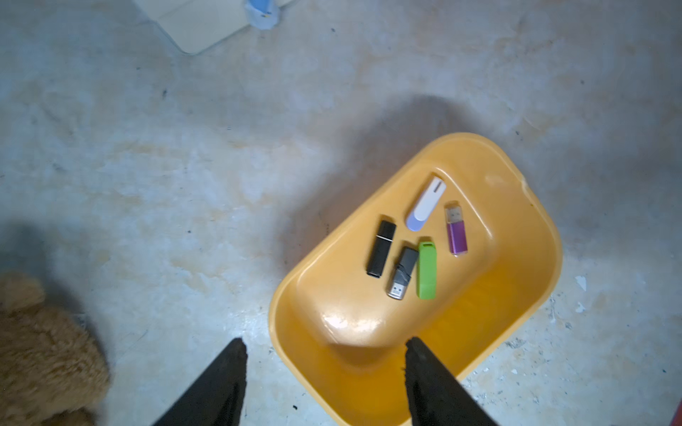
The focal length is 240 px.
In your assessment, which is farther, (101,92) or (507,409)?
(507,409)

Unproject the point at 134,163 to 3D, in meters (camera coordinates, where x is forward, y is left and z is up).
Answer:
(0.244, 0.202, 0.048)

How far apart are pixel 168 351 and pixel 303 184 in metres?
0.22

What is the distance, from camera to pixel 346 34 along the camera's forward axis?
0.25 metres

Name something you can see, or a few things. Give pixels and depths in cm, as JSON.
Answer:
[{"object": "yellow storage box", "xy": [524, 281], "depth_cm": 21.5}]

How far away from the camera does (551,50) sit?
0.26 meters

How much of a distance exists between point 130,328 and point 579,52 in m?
0.56

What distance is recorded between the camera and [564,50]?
261 millimetres

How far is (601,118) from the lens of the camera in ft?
0.87

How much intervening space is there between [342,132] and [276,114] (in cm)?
7.1

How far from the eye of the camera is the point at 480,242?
0.860ft

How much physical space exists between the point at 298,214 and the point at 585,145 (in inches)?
12.96

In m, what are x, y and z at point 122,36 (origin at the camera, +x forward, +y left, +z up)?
(0.237, 0.209, 0.166)

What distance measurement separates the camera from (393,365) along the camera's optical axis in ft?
0.82

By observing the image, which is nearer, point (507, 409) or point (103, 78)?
point (103, 78)

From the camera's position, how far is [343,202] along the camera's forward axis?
256mm

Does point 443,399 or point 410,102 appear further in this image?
point 410,102

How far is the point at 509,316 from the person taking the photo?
203 mm
